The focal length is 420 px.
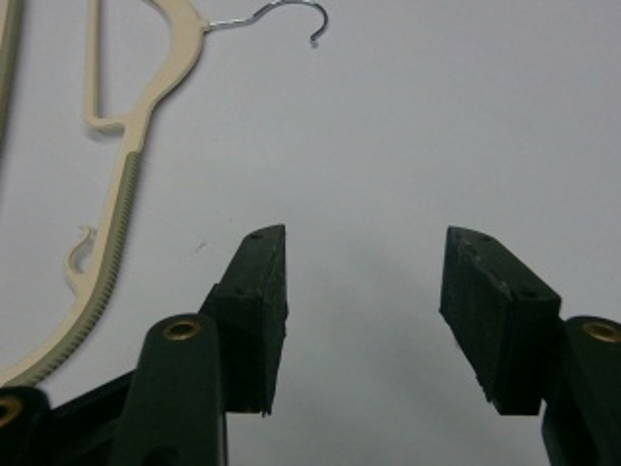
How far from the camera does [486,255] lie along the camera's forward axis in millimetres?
85

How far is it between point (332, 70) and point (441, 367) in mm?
182

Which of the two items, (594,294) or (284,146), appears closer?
(594,294)

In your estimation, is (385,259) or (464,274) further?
(385,259)

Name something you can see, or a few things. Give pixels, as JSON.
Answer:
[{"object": "hanger", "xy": [103, 222]}]

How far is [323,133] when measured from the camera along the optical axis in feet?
0.75

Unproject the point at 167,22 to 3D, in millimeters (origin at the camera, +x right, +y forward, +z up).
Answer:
(-98, 293, 145)

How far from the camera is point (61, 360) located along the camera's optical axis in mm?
174

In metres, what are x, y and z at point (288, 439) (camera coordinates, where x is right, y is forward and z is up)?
(-0.008, 0.153, -0.075)

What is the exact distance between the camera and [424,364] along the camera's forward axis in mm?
163

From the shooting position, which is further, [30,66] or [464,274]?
[30,66]

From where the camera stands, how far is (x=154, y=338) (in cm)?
6.8

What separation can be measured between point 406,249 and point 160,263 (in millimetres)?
112

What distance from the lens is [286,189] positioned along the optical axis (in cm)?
21.2

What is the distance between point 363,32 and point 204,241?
17.7cm

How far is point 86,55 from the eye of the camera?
0.28 m

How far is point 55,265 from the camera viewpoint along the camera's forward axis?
198 mm

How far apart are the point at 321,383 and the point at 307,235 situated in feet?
0.22
